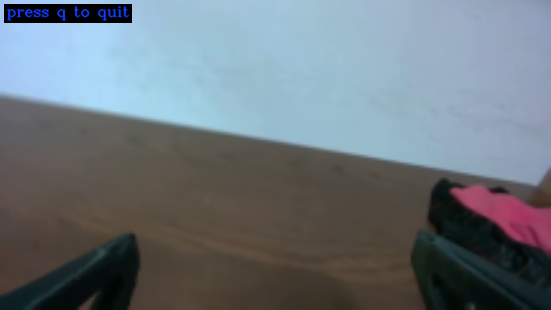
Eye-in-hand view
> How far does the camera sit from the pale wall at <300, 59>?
Estimated at 22.1 inches.
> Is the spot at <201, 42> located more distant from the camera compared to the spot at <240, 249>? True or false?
true
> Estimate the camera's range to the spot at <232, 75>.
It's 23.2 inches away.
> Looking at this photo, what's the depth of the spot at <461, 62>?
About 20.9 inches.
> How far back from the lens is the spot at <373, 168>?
It's roughly 23.5 inches from the lens.
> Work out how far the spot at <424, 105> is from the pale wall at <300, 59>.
Around 10.7 inches, point to point.
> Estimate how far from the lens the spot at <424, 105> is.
About 22.6 inches from the camera.
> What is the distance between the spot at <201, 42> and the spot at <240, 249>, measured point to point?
~16.6 inches
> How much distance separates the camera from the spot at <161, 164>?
Maybe 19.7 inches.
